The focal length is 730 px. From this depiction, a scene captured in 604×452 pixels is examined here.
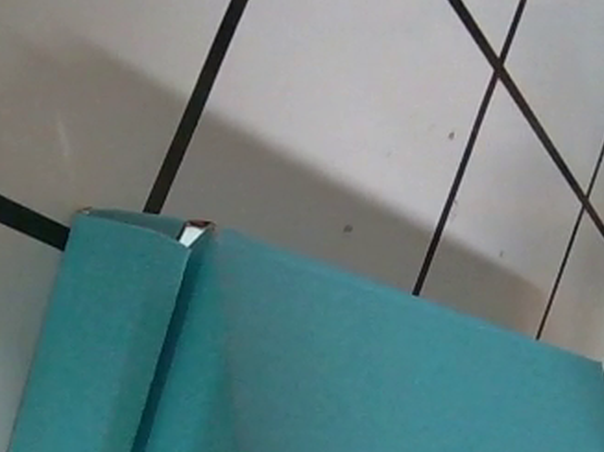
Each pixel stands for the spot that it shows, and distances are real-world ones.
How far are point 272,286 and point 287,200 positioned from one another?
0.050m

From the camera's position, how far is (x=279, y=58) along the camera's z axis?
153 mm

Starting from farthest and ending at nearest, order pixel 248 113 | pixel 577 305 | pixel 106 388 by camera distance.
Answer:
pixel 577 305, pixel 248 113, pixel 106 388

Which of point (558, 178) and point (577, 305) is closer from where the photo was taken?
point (558, 178)

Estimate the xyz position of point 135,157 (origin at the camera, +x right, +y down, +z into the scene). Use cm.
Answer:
(-3.0, -1.2, 12.9)

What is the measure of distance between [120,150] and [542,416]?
12.4 centimetres

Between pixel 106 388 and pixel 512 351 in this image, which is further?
pixel 512 351

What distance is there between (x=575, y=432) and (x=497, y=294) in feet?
0.216

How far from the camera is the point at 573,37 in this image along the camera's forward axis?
264 millimetres

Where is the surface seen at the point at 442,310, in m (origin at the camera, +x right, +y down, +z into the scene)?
(0.030, 0.019, 0.160)

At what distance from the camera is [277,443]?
10.1 cm

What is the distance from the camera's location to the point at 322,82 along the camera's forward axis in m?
0.165

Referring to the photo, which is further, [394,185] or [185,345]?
[394,185]

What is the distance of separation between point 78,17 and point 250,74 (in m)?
0.040

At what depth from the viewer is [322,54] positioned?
0.537ft

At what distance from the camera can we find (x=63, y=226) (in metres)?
0.119

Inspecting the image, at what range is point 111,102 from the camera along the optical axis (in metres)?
0.123

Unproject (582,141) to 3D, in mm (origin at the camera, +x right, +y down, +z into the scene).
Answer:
(105, -31, 289)

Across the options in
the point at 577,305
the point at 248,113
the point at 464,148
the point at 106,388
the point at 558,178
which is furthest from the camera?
the point at 577,305

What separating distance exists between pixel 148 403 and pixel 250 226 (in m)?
0.059

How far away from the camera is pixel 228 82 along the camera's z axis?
0.470ft

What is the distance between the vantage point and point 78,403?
10.5cm

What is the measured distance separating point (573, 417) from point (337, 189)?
0.092 metres
